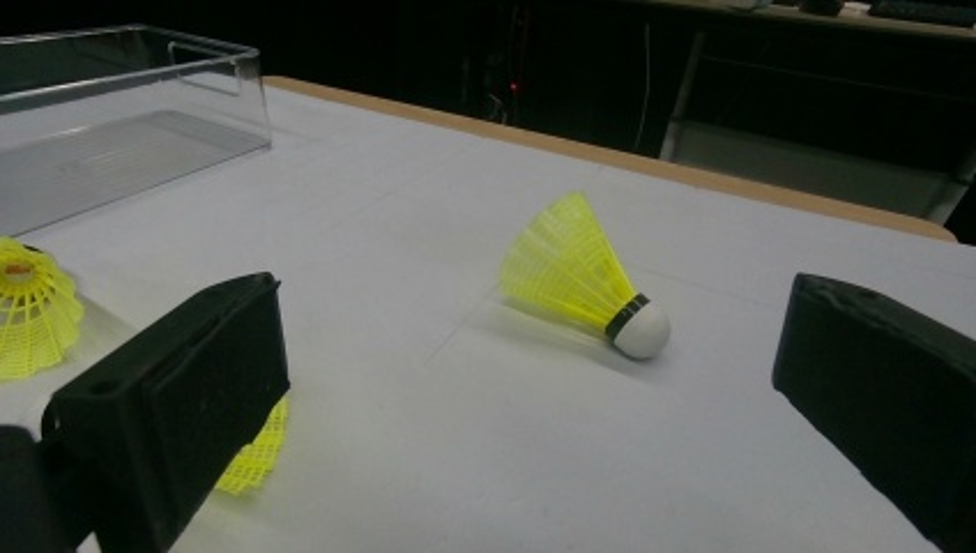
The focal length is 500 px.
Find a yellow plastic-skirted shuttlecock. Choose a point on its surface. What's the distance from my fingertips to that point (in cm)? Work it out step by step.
Where the fingertips would meet: pixel (526, 305), depth ≈ 11.2 cm
Yellow plastic-skirted shuttlecock: pixel (42, 309), depth ≈ 21.0 cm
Ahead = object depth - fingertip depth = 21.0 - 11.2 = 9.8 cm
Right of the fingertips ≈ -19.7 cm
Down from the fingertips ≈ 0.8 cm
Straight-line distance = √(ahead² + right² + down²) = √(9.8² + (-19.7)² + 0.8²) = 22.0 cm
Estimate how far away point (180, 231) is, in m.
0.306
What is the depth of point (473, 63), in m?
1.673
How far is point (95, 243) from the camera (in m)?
0.291
